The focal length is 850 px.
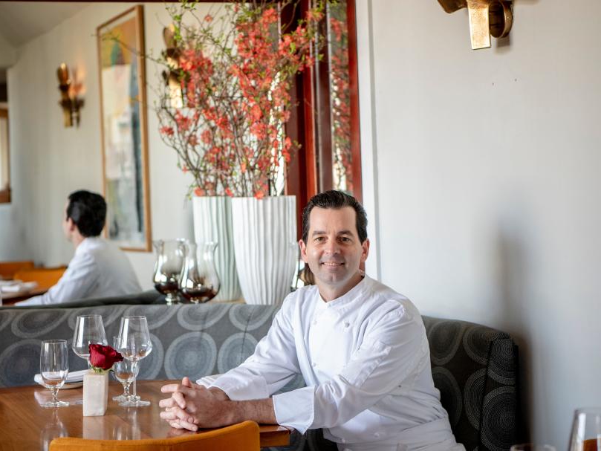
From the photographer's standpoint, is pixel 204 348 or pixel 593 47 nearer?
pixel 593 47

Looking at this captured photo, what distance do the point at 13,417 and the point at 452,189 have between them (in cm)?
152

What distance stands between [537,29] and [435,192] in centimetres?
73

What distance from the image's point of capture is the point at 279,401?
7.09ft

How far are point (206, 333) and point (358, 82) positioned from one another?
3.84 ft

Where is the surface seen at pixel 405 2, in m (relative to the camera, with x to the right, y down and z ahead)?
(0.38, -0.81, 3.09)

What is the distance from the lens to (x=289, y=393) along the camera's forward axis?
218 cm

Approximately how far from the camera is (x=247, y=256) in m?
3.55

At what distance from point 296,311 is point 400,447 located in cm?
53

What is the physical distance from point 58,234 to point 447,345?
21.4 feet

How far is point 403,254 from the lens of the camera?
3.18 metres

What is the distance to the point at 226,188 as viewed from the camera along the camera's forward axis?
12.2ft

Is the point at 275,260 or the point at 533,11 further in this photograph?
the point at 275,260

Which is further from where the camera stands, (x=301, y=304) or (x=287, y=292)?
(x=287, y=292)

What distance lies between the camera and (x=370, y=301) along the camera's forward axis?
2455 millimetres

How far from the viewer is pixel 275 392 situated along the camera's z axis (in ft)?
9.83

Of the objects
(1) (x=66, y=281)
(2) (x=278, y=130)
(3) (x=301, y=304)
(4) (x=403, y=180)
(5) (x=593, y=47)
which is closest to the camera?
(5) (x=593, y=47)

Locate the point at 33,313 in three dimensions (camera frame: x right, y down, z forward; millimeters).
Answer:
(-1037, 340, 3321)

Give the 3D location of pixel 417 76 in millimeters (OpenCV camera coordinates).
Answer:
(415, -525, 3016)

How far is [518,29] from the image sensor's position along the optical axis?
246 cm

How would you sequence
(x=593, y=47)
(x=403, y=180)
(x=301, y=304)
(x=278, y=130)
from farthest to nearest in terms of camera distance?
(x=278, y=130), (x=403, y=180), (x=301, y=304), (x=593, y=47)

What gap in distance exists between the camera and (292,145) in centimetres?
426

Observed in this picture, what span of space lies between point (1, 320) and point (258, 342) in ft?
3.20
